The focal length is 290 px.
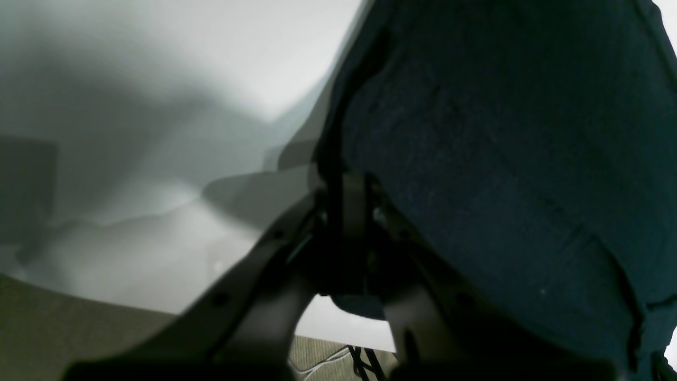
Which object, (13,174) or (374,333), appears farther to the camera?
(374,333)

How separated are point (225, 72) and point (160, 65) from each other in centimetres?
2.6

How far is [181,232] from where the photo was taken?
0.134 meters

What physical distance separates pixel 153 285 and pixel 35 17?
117 mm

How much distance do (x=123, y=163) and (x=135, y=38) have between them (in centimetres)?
5.2

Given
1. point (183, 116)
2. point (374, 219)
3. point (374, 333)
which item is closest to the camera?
point (374, 219)

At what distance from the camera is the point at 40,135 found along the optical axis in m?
0.112

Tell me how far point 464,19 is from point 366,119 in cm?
7.6

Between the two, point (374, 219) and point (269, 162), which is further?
point (269, 162)

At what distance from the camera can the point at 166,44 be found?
120 mm

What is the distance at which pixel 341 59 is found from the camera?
145 mm

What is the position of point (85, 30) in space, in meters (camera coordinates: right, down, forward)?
(-0.102, -0.064, 0.111)

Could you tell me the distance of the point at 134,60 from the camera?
0.118 metres

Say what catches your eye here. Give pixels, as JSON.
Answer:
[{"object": "dark cloth", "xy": [502, 132]}]

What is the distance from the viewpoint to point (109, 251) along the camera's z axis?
0.413 feet

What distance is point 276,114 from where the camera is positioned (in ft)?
0.456

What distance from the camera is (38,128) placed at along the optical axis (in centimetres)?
11.1

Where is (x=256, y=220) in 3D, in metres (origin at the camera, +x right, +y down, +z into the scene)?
(-0.044, 0.014, 0.144)
